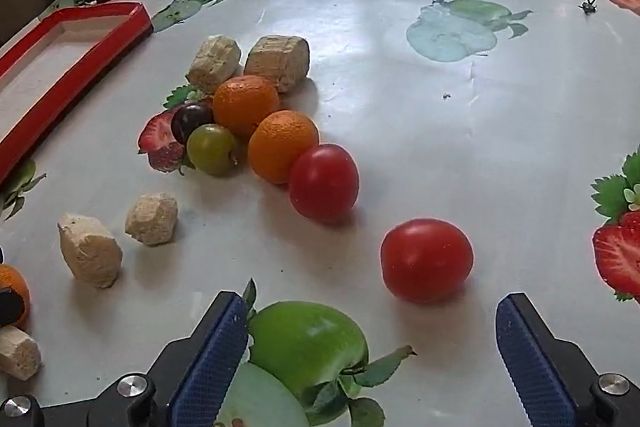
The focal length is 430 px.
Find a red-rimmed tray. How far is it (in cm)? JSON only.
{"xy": [17, 93], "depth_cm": 33.5}
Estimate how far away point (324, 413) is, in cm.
14.0
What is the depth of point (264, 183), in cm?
21.2
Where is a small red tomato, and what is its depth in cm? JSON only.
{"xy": [427, 254], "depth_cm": 14.9}
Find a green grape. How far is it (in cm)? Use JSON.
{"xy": [212, 147], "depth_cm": 20.7}
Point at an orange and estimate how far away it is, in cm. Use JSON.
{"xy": [282, 137], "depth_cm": 19.0}
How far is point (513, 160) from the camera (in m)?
0.202
